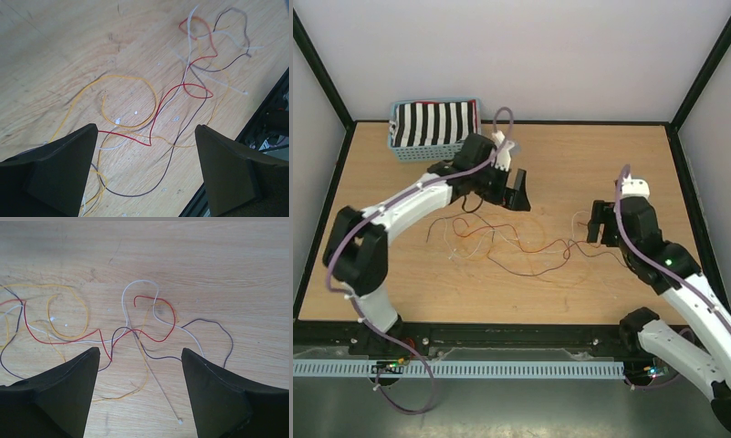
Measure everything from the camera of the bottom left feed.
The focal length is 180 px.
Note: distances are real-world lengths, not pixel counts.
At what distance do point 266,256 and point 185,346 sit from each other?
0.232 m

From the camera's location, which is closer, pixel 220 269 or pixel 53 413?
pixel 53 413

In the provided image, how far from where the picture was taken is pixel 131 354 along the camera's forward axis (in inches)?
13.30

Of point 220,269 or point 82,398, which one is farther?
point 220,269

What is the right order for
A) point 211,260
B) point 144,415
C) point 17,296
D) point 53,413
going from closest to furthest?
point 53,413 < point 144,415 < point 211,260 < point 17,296

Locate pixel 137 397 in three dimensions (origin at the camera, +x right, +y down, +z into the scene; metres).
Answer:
(-0.015, 0.125, 0.328)

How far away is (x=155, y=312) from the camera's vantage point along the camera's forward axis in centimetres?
34.3

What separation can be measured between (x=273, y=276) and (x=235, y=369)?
190 millimetres

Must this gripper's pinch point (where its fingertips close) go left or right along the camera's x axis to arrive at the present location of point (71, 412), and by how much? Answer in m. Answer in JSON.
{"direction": "left", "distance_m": 0.033}

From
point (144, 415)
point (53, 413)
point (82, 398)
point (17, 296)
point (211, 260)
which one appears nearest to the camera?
point (53, 413)

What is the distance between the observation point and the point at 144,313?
34.5 cm

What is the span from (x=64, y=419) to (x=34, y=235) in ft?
1.453

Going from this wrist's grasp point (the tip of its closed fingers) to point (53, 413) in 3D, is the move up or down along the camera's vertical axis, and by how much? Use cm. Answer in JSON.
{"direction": "down", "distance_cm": 1.7}

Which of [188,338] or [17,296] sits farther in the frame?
[17,296]

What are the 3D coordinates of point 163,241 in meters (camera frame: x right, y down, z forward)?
(0.036, -0.181, 0.358)

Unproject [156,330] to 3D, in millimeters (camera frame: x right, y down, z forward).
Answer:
(21, 0, 339)

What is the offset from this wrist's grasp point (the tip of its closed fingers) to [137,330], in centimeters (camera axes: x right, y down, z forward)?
(-1.0, -1.8, 19.3)

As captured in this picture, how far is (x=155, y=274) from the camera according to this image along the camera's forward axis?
0.352 metres

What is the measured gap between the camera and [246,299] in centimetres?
33.1

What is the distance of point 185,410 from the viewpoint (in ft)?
1.045

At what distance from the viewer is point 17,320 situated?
36.6 cm

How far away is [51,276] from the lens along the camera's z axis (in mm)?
371

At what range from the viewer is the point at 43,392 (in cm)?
6.6

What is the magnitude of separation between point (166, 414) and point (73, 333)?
0.235 metres

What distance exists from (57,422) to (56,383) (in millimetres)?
18

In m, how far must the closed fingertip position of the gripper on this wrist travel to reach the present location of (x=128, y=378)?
0.200

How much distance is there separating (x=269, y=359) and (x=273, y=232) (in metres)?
0.244
